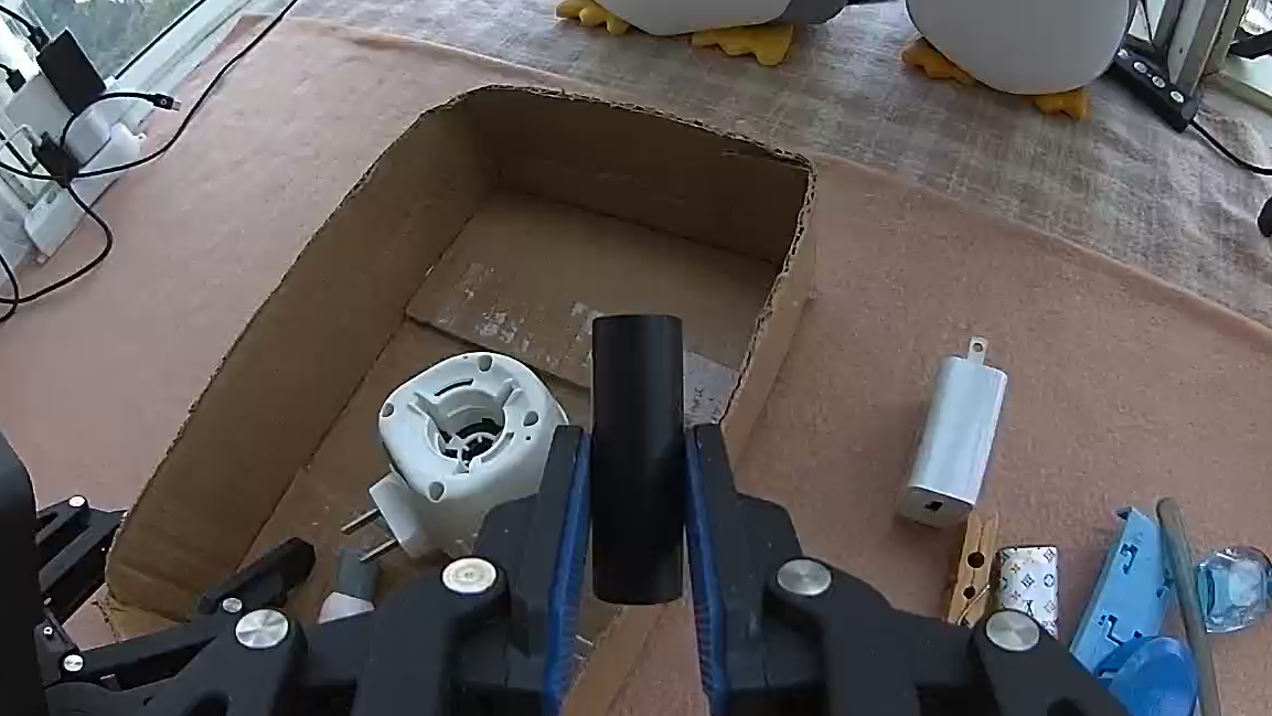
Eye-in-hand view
Q1. In image coordinates where x increases rightward, what sign, negative or positive, does the horizontal displacement from the black cylinder at x=636, y=455 to the white charger have?
A1. positive

Q2. To hold on to the white charger with a single half-width crop, which side should I cut away, left or right?
A2. left

Q3. Does the white charger miss out on being the less distant of it and the black cylinder at x=636, y=455 from the lens?
A3. yes

Q4. If a fog effect that thickens with distance were added to this image, which of the white charger or the black cylinder at x=636, y=455 would look more washed out?
A4. the white charger

